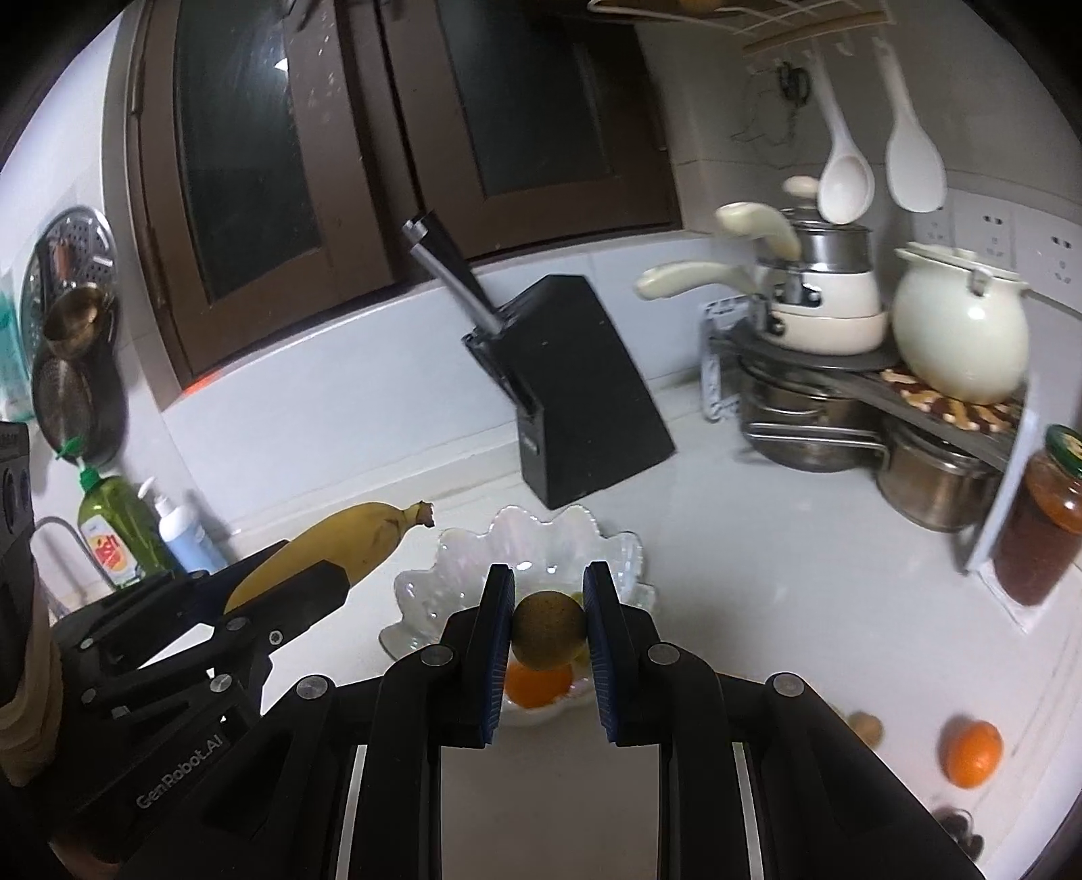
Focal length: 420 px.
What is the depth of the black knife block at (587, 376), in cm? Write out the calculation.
Actual size ~ 12.4 cm
Endpoints: (517, 411), (629, 356)
Size in pixels = sqrt((629 - 517)**2 + (411 - 356)**2) = 125 px
Distance from the camera = focal length * actual size / size in pixels = 420 * 12.4 / 125 = 41.7 cm
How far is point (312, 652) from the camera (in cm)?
33.0
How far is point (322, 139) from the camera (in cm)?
30.7
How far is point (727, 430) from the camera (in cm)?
51.7
